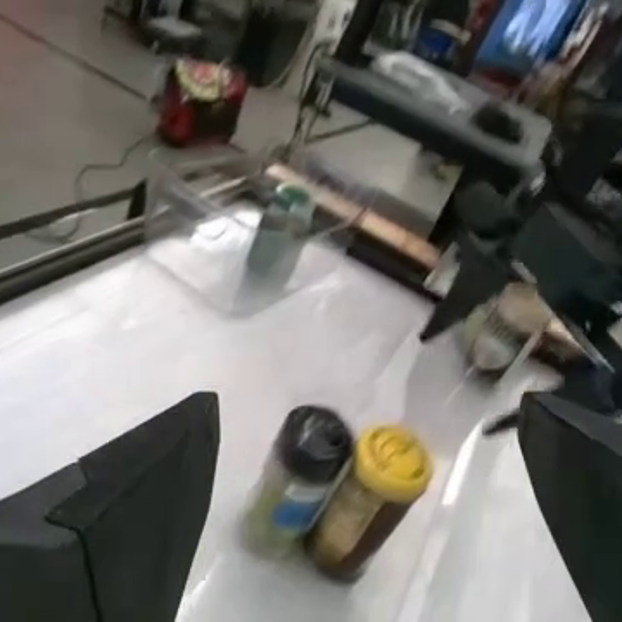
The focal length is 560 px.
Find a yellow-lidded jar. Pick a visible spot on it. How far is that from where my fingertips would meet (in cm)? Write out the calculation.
Where the fingertips would meet: pixel (372, 414), depth ≈ 11.0 cm
Yellow-lidded jar: pixel (382, 486), depth ≈ 32.0 cm
Ahead = object depth − fingertip depth = 32.0 − 11.0 = 21.0 cm
Right of the fingertips ≈ 2.5 cm
Down from the fingertips ≈ 7.8 cm
Total distance = √(ahead² + right² + down²) = √(21.0² + 2.5² + 7.8²) = 22.5 cm
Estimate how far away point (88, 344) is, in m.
0.47
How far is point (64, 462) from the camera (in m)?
0.38
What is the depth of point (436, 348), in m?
0.66
